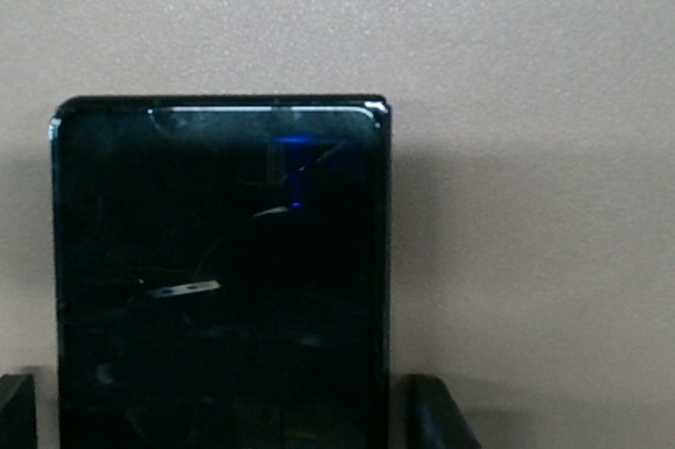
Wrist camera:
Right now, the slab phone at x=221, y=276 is 5.0 centimetres from the gripper tips.
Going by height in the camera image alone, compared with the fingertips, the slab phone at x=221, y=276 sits higher.
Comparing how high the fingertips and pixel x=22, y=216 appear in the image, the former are lower.
